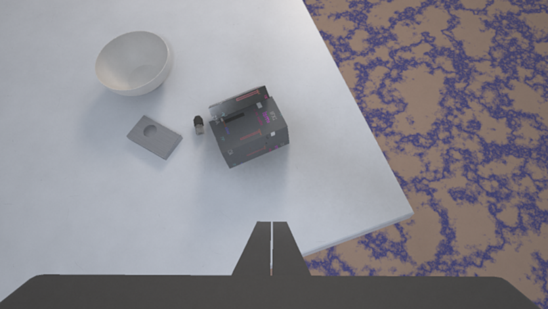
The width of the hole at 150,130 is 2.2 cm.
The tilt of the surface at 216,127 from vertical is 90 degrees.
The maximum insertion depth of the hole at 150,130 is 0.6 cm.
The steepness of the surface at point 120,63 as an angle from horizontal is 46 degrees.
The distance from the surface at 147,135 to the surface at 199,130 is 8.6 cm.
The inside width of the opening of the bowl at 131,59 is 12.0 cm.
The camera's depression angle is 64 degrees.
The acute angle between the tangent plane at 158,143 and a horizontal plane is 0 degrees.
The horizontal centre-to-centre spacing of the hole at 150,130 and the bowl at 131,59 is 11.6 cm.
